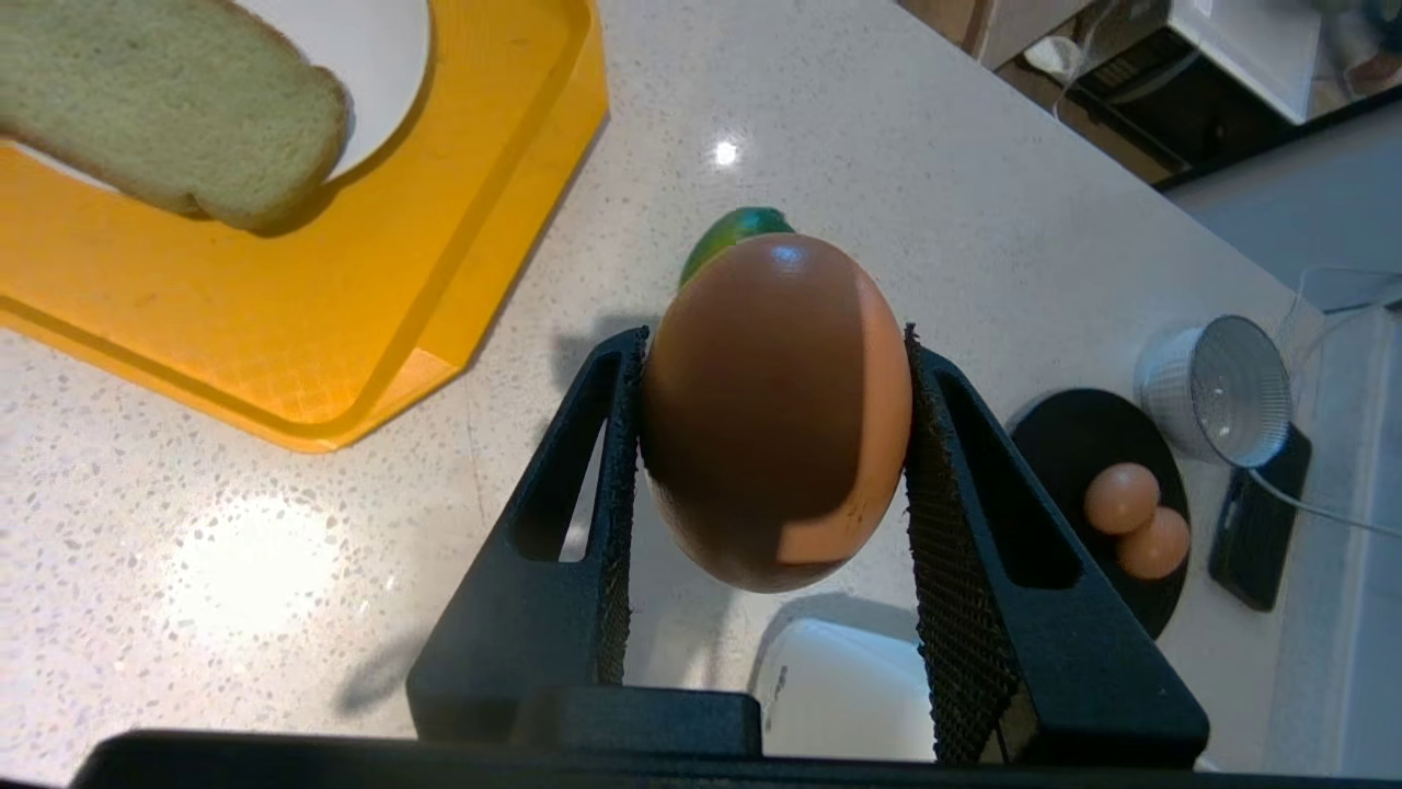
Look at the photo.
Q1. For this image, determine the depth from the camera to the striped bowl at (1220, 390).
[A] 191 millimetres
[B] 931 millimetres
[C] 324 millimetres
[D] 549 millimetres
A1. [D] 549 millimetres

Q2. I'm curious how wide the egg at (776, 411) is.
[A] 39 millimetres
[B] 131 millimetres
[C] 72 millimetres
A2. [A] 39 millimetres

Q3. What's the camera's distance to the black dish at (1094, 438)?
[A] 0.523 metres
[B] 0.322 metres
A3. [A] 0.523 metres

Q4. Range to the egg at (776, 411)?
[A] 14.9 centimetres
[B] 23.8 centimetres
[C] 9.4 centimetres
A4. [C] 9.4 centimetres

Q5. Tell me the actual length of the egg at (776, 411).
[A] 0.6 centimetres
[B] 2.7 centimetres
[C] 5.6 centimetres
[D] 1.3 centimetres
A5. [C] 5.6 centimetres

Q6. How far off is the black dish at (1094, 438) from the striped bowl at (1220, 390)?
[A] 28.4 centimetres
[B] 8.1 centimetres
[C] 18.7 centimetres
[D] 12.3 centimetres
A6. [D] 12.3 centimetres

